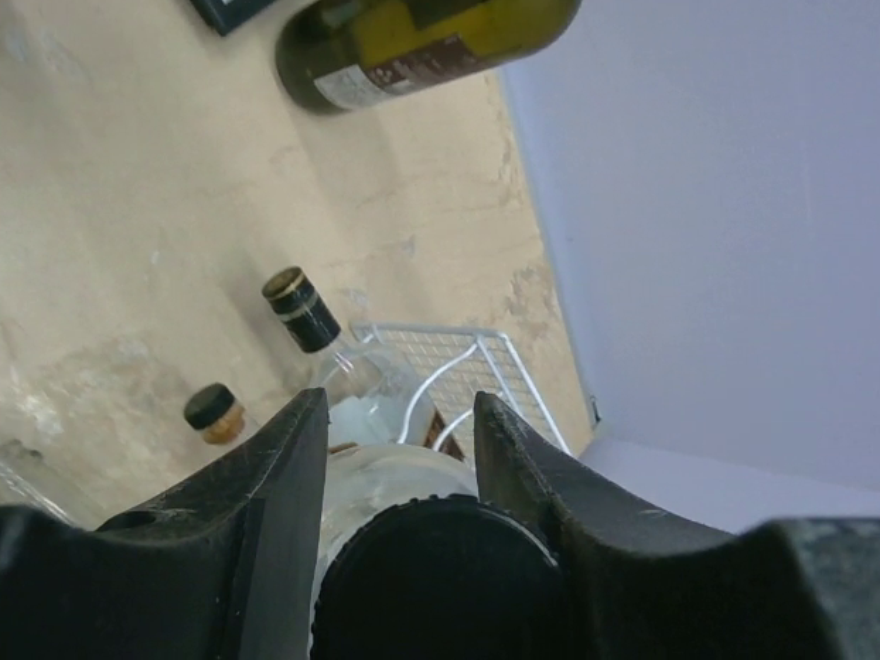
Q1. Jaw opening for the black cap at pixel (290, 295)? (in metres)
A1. 0.028 m

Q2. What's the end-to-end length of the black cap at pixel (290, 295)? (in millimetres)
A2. 54 mm

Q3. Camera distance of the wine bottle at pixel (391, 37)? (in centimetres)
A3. 34.2 cm

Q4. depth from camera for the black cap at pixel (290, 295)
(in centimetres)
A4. 36.8 cm

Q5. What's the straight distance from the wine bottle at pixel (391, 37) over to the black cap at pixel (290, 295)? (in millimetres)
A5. 157 mm

